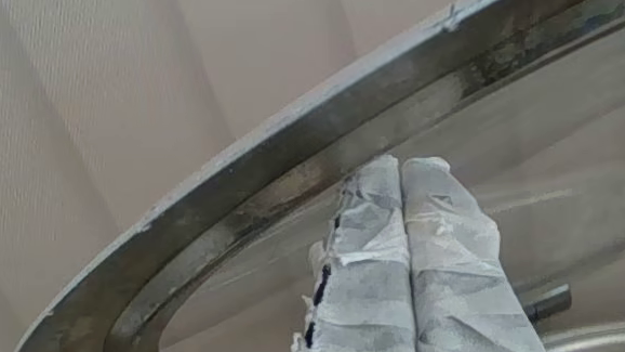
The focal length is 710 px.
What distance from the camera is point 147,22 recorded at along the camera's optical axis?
356 mm

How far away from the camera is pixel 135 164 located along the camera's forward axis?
386 millimetres

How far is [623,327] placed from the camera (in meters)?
0.37

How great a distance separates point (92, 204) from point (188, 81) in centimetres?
8.7

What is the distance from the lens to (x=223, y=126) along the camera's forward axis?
0.39 metres

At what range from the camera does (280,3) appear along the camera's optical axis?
36.3 cm

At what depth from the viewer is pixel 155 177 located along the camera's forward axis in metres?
0.39

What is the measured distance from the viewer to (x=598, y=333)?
369 millimetres

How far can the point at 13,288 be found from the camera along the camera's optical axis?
1.316ft

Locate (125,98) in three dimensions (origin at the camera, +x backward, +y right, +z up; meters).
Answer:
(-0.370, -0.095, 0.039)

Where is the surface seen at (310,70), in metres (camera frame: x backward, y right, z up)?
(-0.381, 0.000, 0.055)

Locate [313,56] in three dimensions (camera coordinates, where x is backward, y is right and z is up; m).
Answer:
(-0.378, 0.001, 0.062)

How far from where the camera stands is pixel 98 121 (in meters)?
0.37
